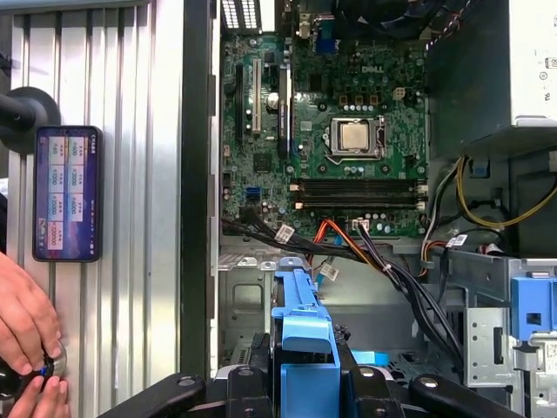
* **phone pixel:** (69, 194)
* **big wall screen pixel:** not visible
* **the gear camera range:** can't see any gear
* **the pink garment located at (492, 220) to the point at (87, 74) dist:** no pink garment in this image
